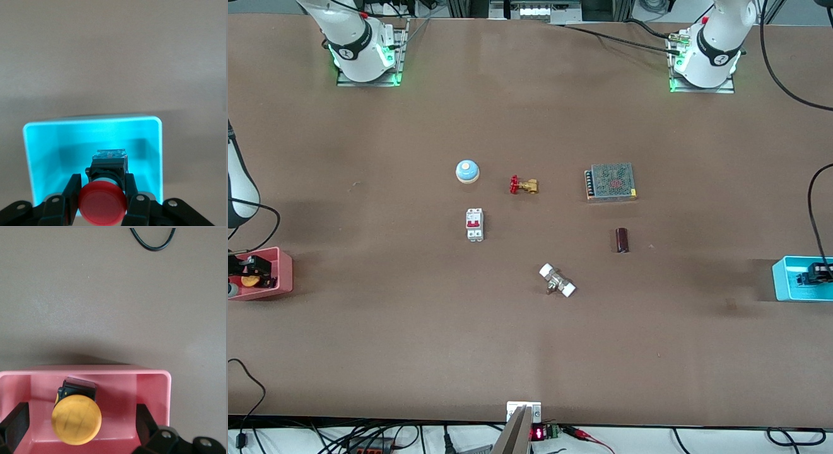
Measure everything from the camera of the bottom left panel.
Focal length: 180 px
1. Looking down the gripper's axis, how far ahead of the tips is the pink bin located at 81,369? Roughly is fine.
1 cm
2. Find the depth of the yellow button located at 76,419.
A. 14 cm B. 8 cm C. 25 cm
A. 14 cm
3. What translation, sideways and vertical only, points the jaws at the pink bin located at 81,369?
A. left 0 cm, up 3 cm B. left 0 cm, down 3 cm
A. left 0 cm, up 3 cm
